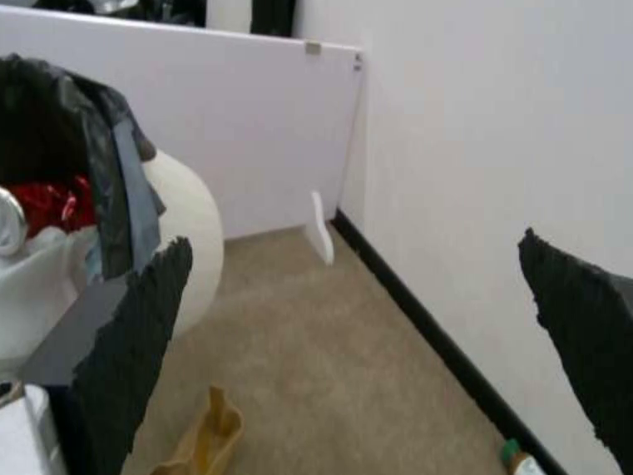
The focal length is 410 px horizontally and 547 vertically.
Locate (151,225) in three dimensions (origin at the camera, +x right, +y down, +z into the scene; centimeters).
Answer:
(-15.6, -0.9, 39.1)

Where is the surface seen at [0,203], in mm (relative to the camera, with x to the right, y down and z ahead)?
(-316, -25, 414)

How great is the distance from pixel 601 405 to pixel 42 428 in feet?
0.370

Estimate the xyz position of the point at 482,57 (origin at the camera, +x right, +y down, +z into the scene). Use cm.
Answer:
(31.2, -25.2, 76.2)

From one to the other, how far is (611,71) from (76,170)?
715 millimetres

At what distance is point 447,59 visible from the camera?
835 mm

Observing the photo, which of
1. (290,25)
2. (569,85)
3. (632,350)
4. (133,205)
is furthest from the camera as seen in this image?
(290,25)

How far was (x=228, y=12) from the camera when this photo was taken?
1815 mm

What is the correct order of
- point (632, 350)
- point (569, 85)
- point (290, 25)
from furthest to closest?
point (290, 25) → point (569, 85) → point (632, 350)

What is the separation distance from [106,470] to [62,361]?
0.058 ft

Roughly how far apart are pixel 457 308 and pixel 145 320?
884mm

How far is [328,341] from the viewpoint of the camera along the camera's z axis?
929 millimetres

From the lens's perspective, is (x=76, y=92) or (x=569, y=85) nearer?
(x=76, y=92)

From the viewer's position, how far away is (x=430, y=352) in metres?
0.962

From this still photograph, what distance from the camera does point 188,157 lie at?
0.926 meters

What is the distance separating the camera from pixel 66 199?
0.466 metres

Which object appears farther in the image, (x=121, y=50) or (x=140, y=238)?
(x=121, y=50)

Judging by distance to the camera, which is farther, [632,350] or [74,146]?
[74,146]

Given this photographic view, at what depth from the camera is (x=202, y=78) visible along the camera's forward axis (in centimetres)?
87.9

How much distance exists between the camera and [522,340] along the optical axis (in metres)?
0.766

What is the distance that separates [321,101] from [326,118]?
43 millimetres

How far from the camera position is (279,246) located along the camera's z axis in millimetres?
1135

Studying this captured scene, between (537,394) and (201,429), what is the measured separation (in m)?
0.616
